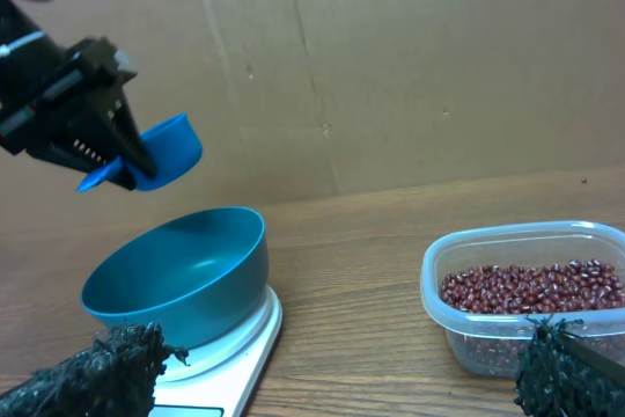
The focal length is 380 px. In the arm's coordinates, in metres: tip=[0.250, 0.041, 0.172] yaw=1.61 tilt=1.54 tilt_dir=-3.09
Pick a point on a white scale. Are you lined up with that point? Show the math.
White scale: pixel (203, 389)
Where the gripper would land, going straight down: below the picture
Gap right in the picture ≈ -0.152 m
Gap up in the picture ≈ 0.133 m
Picture right, in the arm's axes = (cos(yaw), sin(yaw)) = (cos(1.61), sin(1.61)) = (-0.039, 0.999)
Picture up, in the arm's axes = (-sin(yaw), cos(yaw)) = (-0.999, -0.039)
Move = gap right · picture right + gap up · picture up = -0.152 · (-0.039, 0.999) + 0.133 · (-0.999, -0.039) = (-0.127, -0.157) m
New position = tip + move = (0.250, 0.041) + (-0.127, -0.157) = (0.123, -0.116) m
Length of the move = √((-0.127)² + (-0.157)²) = 0.202 m
Lined up (within 0.02 m)? 0.202 ≥ 0.02, so no
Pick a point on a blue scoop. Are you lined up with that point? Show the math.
Blue scoop: pixel (171, 143)
Where the gripper would land, going straight down: below the picture
Gap right in the picture ≈ -0.156 m
Gap up in the picture ≈ 0.246 m
Picture right, in the arm's axes = (cos(yaw), sin(yaw)) = (cos(1.61), sin(1.61)) = (-0.039, 0.999)
Picture up, in the arm's axes = (-sin(yaw), cos(yaw)) = (-0.999, -0.039)
Move = gap right · picture right + gap up · picture up = -0.156 · (-0.039, 0.999) + 0.246 · (-0.999, -0.039) = (-0.240, -0.165) m
New position = tip + move = (0.250, 0.041) + (-0.240, -0.165) = (0.010, -0.124) m
Length of the move = √((-0.240)² + (-0.165)²) = 0.291 m
Lined up (within 0.02 m)? 0.291 ≥ 0.02, so no
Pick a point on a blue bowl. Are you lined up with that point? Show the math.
Blue bowl: pixel (182, 279)
Where the gripper would land, going straight down: below the picture
Gap right in the picture ≈ -0.214 m
Gap up in the picture ≈ 0.260 m
Picture right, in the arm's axes = (cos(yaw), sin(yaw)) = (cos(1.61), sin(1.61)) = (-0.039, 0.999)
Picture up, in the arm's axes = (-sin(yaw), cos(yaw)) = (-0.999, -0.039)
Move = gap right · picture right + gap up · picture up = -0.214 · (-0.039, 0.999) + 0.260 · (-0.999, -0.039) = (-0.251, -0.224) m
New position = tip + move = (0.250, 0.041) + (-0.251, -0.224) = (-0.001, -0.183) m
Length of the move = √((-0.251)² + (-0.224)²) = 0.336 m
Lined up (within 0.02 m)? 0.336 ≥ 0.02, so no
